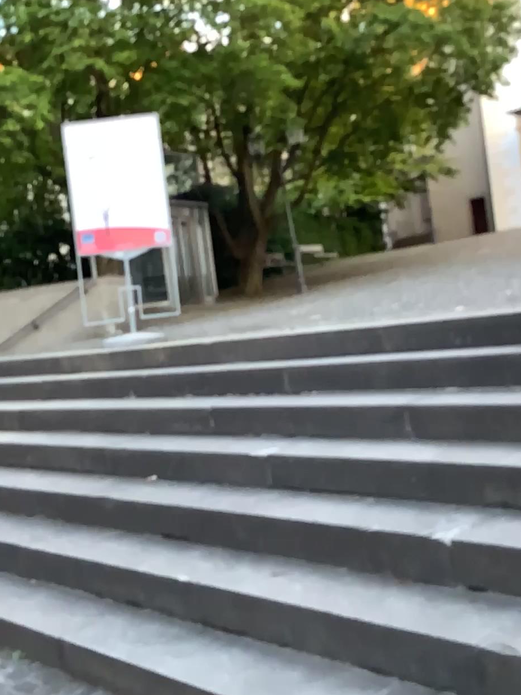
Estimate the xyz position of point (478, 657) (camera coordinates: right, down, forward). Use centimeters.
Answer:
(56, 80, 236)

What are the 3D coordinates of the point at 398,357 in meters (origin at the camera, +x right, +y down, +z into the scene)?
(0.66, 0.05, 4.28)

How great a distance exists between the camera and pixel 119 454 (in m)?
4.83

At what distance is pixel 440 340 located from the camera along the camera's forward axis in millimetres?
4156

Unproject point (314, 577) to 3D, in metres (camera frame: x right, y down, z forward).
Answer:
(0.18, 0.77, 3.07)

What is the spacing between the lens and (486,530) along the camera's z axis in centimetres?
284

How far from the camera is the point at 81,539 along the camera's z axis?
4065 mm

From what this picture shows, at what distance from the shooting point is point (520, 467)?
309 cm

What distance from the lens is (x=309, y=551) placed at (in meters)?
3.23

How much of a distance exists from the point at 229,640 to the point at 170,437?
6.02 ft

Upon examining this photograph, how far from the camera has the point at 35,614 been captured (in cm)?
359

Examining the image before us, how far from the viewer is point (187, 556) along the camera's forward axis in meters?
3.55

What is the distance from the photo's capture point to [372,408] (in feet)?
13.2
